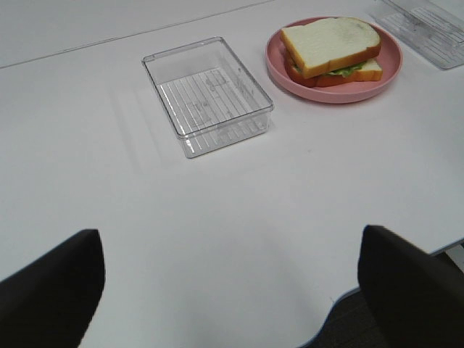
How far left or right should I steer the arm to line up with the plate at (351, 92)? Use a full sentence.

The left-right offset of the plate at (351, 92) with respect to the end effector is 17.8 cm to the right.

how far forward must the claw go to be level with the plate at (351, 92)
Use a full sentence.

The gripper's remaining advance to be level with the plate at (351, 92) is 40.5 cm.

